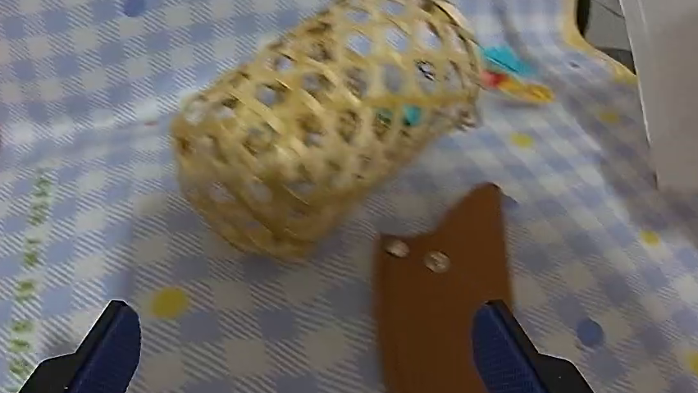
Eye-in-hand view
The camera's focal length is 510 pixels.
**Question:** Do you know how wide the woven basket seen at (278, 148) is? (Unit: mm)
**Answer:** 67 mm

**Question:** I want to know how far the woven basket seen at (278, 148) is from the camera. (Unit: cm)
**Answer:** 15.8 cm

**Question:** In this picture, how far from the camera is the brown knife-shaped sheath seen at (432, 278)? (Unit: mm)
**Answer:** 181 mm

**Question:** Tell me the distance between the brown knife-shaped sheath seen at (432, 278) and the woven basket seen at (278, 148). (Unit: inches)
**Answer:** 3.0 in

